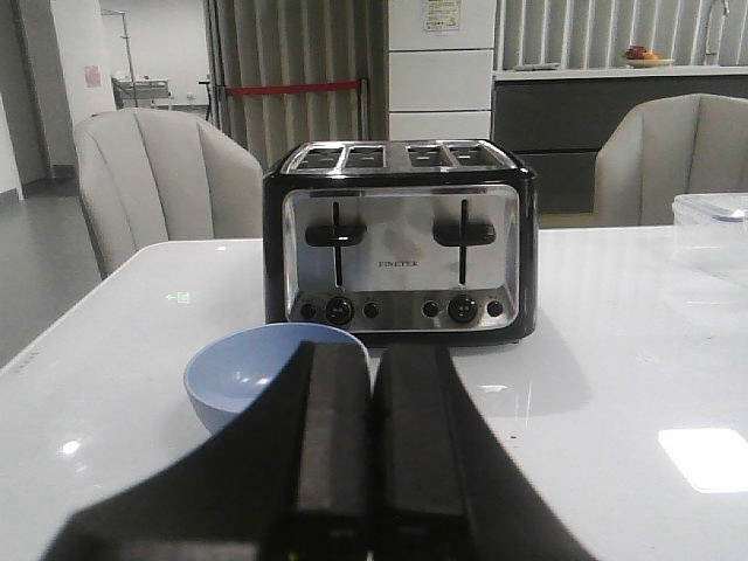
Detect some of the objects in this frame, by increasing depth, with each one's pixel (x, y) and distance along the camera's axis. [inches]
- blue bowl: [231, 372]; 18.5 in
- silver black toaster: [381, 243]; 20.7 in
- clear plastic container: [711, 229]; 29.1 in
- beige chair: [146, 177]; 61.5 in
- beige chair: [662, 150]; 65.6 in

